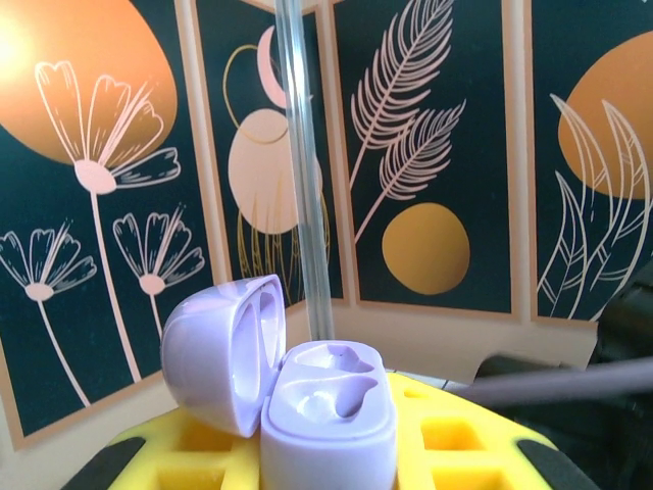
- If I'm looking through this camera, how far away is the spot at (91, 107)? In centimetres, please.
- Approximately 53.0 centimetres
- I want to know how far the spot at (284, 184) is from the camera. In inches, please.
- Approximately 33.7 inches
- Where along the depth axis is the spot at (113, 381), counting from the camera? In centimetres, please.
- Approximately 55.7 centimetres
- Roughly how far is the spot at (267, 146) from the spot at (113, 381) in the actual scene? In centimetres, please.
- Approximately 50.1 centimetres
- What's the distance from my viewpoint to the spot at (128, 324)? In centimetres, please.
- Approximately 57.5 centimetres
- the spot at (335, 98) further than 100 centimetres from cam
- No
